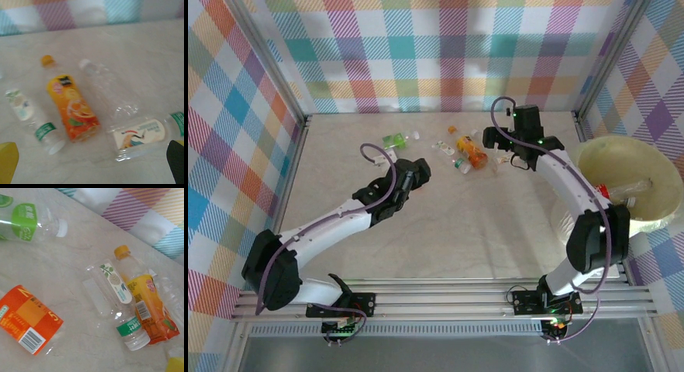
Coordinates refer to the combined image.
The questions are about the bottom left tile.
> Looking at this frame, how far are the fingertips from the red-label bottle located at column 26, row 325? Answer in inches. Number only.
5.6
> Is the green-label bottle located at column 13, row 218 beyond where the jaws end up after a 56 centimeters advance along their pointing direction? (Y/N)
N.
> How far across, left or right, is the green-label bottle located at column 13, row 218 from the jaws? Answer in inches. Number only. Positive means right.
-3.2
